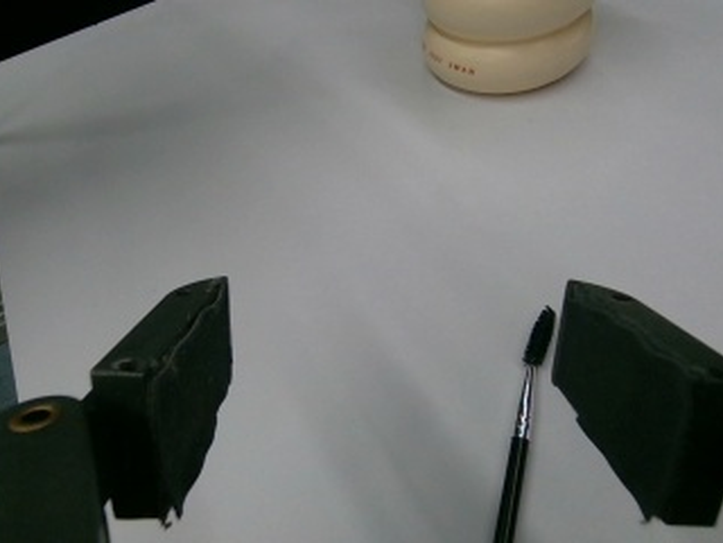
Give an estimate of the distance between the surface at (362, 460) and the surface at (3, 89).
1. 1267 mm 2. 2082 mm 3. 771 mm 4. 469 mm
4.
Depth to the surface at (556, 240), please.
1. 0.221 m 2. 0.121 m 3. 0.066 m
1.
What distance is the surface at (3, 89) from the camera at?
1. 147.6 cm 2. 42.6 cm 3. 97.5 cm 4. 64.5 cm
2.
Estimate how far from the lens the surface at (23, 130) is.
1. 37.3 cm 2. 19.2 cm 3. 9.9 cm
1.
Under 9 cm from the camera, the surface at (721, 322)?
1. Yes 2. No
2.
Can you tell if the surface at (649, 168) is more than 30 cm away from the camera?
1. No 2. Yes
1.
